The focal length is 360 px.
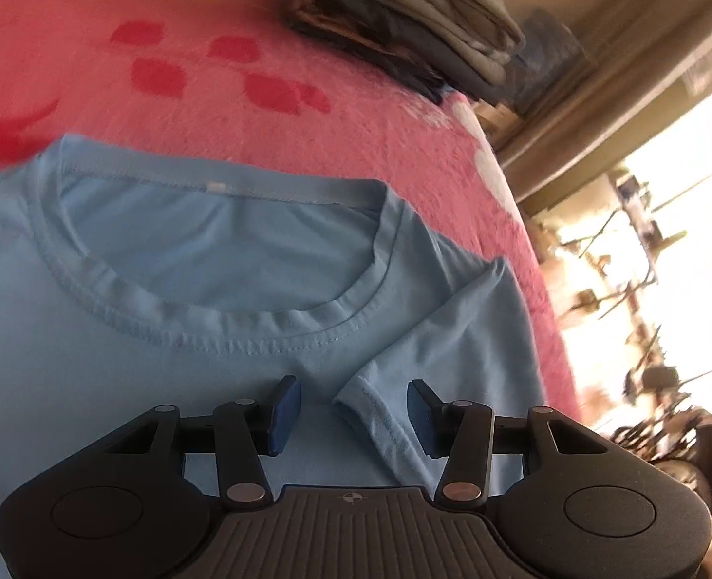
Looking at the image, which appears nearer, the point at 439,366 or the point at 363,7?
the point at 439,366

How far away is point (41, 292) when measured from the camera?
104mm

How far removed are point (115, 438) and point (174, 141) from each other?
0.537 ft

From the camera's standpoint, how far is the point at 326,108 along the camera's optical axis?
0.829 feet

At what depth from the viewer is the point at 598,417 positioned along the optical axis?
1.389m

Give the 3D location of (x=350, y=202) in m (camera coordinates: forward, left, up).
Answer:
(0.213, 0.003, 0.052)

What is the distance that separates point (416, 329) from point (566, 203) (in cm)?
168.9

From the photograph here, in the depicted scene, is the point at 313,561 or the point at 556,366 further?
the point at 556,366

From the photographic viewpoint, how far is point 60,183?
0.122m

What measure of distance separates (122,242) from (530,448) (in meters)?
0.165

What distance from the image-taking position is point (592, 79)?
3.085 ft

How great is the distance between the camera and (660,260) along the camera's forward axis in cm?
125.2

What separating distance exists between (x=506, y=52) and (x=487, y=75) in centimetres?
4.0

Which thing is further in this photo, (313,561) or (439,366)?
(439,366)

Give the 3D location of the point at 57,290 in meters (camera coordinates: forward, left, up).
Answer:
(0.109, 0.118, 0.001)

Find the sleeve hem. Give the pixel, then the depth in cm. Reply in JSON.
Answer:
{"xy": [377, 419], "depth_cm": 15.2}

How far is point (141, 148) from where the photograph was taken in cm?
15.8

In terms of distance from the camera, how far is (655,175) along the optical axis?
1295mm
